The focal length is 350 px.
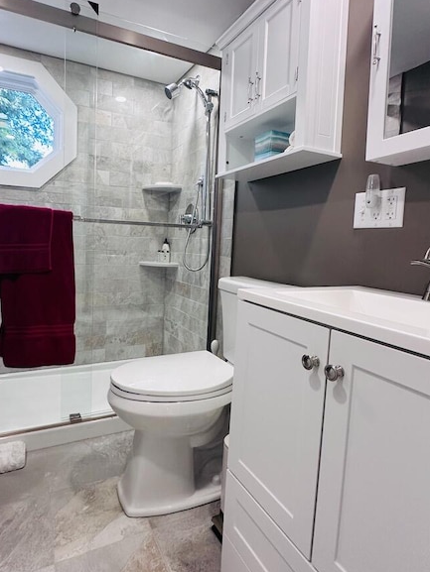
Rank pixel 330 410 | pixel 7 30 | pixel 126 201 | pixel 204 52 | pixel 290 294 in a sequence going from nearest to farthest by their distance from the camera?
pixel 330 410 → pixel 290 294 → pixel 7 30 → pixel 204 52 → pixel 126 201

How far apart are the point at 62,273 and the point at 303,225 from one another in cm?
108

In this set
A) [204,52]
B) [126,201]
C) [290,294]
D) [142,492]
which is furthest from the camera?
[126,201]

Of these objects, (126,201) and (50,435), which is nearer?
(50,435)

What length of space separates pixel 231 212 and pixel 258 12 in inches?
35.8

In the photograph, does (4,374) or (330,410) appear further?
(4,374)

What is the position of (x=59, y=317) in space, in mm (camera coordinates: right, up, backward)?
(-710, -141, -1511)

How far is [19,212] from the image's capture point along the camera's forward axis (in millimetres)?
1383

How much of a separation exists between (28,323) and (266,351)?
42.8 inches

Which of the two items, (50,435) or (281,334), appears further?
(50,435)

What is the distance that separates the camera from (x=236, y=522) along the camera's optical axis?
41.8 inches

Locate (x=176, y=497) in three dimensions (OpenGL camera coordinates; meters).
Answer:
(-0.16, -0.85, -1.43)

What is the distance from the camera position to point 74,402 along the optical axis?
6.17ft

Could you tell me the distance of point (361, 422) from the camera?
68cm

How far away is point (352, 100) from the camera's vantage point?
1235 millimetres

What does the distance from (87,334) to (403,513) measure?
197 cm

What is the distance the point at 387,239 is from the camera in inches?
46.0

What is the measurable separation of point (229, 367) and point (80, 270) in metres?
1.09

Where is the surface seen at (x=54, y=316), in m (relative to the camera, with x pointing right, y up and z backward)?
(-0.73, -0.14, -1.50)

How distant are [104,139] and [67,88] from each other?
362mm

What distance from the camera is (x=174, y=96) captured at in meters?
2.25

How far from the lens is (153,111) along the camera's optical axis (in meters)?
2.29

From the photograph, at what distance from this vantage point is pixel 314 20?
3.81ft
